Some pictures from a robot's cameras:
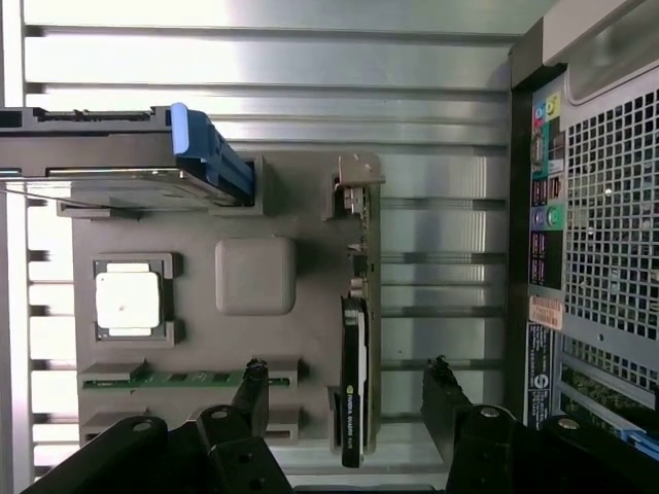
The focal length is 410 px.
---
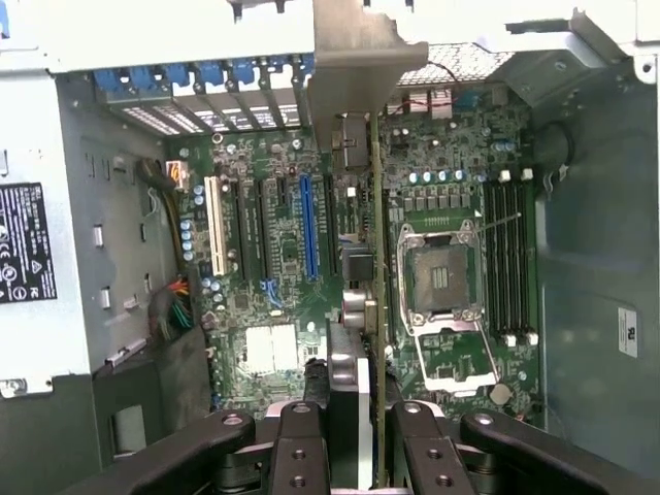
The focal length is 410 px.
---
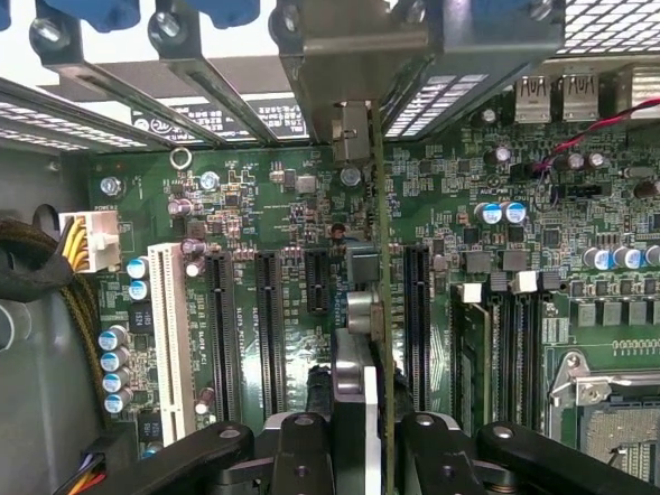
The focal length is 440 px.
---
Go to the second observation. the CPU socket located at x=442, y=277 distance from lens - 0.371 m
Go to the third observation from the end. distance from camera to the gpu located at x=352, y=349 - 0.216 m
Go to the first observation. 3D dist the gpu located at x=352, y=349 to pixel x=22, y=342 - 0.250 m
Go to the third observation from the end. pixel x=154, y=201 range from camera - 0.223 m
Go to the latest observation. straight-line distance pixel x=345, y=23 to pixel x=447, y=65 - 0.020 m
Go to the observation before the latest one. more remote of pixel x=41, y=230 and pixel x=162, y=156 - pixel x=162, y=156
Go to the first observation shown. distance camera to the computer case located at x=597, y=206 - 0.214 m
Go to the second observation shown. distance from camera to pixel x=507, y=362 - 0.380 m
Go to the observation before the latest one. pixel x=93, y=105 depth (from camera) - 0.248 m
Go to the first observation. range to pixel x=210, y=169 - 0.159 m
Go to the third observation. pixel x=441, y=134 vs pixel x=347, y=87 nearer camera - pixel x=347, y=87
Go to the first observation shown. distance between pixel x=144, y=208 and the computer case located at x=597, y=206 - 0.269 m
